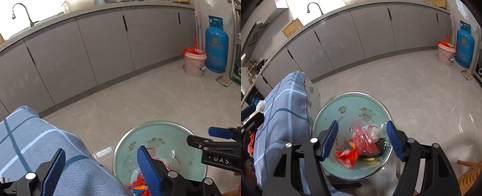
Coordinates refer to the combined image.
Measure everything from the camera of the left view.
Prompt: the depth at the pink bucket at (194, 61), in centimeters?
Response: 115.7 centimeters.

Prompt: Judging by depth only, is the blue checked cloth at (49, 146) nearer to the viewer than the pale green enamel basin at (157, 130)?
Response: Yes.

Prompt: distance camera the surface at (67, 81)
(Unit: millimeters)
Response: 1067 millimeters.

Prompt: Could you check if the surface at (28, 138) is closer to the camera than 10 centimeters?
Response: No.

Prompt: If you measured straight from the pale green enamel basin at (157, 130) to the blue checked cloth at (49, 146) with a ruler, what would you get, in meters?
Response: 0.271 meters.

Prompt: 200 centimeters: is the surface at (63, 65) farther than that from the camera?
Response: No.

